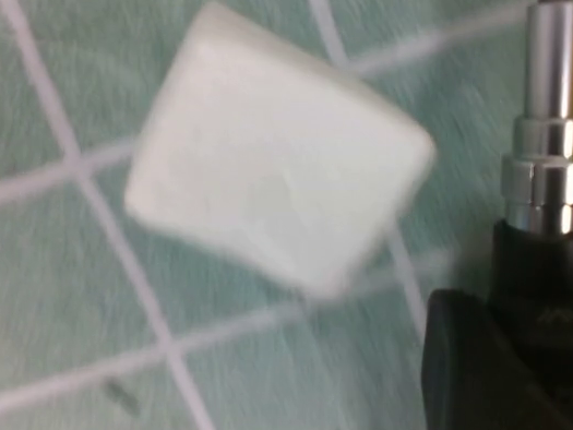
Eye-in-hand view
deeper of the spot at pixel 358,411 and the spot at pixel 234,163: the spot at pixel 358,411
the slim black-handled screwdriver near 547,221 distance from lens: 10.5 cm
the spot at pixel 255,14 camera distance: 12.5 cm
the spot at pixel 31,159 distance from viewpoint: 13.2 cm
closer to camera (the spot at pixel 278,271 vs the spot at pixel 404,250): the spot at pixel 278,271
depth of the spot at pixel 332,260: 9.6 cm
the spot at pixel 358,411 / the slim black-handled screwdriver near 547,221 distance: 6.6 cm
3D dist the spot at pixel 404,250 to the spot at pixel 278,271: 4.9 cm
